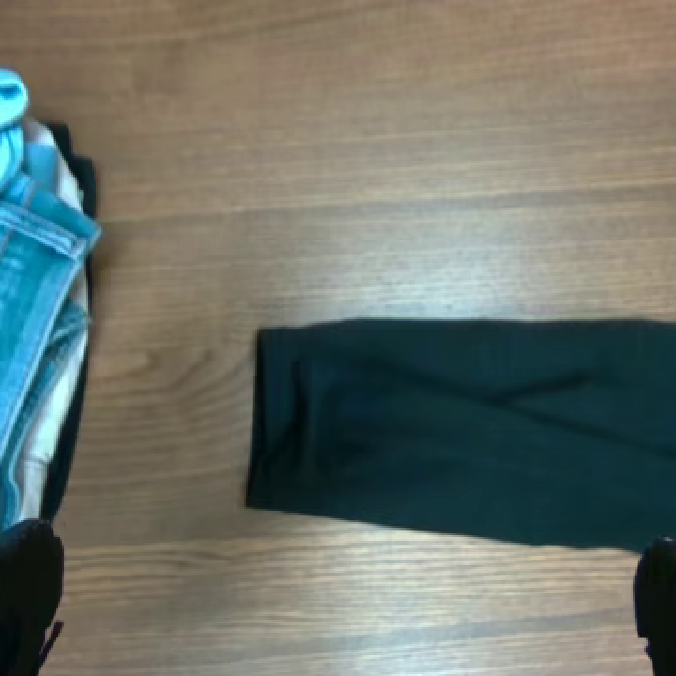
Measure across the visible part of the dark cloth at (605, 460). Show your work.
Real size ≈ 15.2 cm
Edge pixels: (596, 545), (620, 321)
Size in pixels = √((620 - 596)² + (545 - 321)²) = 225 px
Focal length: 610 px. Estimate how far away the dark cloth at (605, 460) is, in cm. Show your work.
Depth = focal length · real size / size in pixels = 610 · 15.2 / 225 = 41.2 cm
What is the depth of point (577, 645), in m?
0.40
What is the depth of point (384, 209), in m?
0.41
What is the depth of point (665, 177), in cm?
42.6
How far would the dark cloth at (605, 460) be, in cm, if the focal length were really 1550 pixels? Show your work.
Depth = focal length · real size / size in pixels = 1550 · 15.2 / 225 = 104.7 cm
